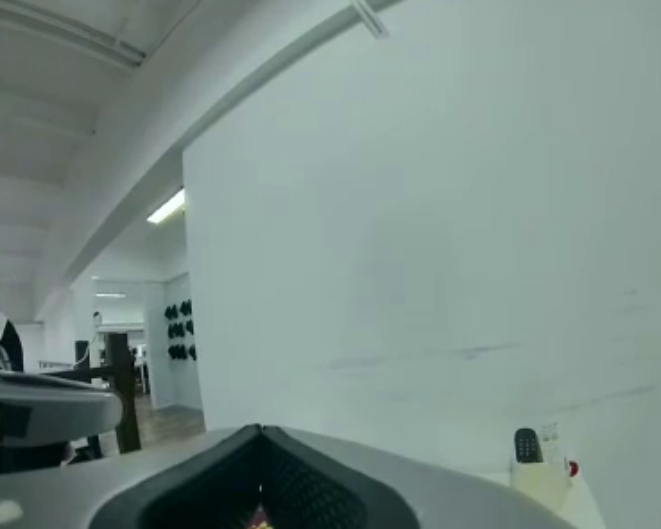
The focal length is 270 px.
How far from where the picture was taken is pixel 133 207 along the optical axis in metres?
1.46

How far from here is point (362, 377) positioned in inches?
25.59

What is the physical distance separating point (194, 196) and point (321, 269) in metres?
0.70

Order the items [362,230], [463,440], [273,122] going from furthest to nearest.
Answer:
[273,122]
[362,230]
[463,440]

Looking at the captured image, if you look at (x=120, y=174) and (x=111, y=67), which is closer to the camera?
(x=120, y=174)

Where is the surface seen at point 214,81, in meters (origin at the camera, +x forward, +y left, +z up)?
(1.010, 0.458, 0.817)

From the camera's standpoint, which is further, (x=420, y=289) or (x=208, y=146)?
(x=208, y=146)

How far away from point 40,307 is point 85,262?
3.24m

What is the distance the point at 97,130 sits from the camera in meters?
1.90

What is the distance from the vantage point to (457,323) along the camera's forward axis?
577mm

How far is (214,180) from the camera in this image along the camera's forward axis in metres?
1.00

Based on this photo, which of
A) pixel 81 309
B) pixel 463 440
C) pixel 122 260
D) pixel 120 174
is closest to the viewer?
pixel 463 440

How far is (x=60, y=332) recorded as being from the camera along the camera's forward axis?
307.4cm

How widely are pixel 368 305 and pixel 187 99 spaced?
1.25 meters

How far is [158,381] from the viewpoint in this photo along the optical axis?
352.0cm

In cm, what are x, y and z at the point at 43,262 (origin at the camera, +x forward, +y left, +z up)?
(318.6, 506.3, 22.2)

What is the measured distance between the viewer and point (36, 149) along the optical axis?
1840 millimetres

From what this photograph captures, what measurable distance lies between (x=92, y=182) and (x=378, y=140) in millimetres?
2447

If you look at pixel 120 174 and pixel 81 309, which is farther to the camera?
pixel 81 309

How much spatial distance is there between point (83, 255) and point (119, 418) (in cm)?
280.9

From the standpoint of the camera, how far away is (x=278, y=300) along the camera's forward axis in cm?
79.3

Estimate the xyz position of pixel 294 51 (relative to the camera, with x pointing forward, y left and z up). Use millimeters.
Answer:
(854, 88, 763)

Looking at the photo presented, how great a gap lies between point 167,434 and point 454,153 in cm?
351.8
